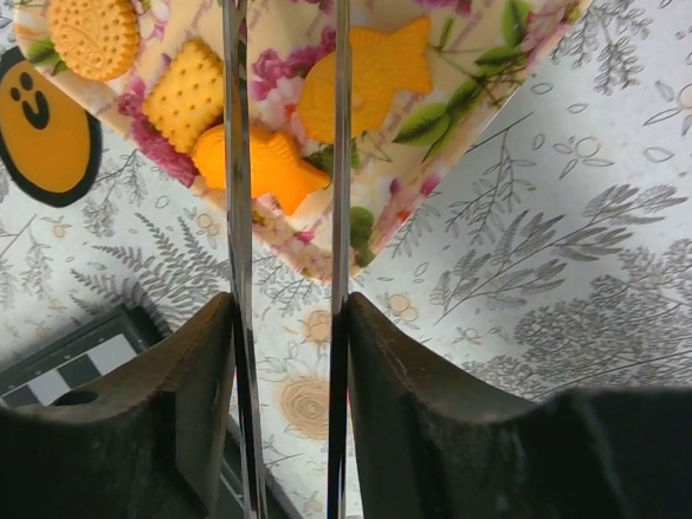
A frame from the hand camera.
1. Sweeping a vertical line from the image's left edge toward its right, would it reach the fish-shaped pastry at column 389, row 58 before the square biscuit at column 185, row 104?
No
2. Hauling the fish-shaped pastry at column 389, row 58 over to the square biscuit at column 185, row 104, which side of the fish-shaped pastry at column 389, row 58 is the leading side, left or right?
Left
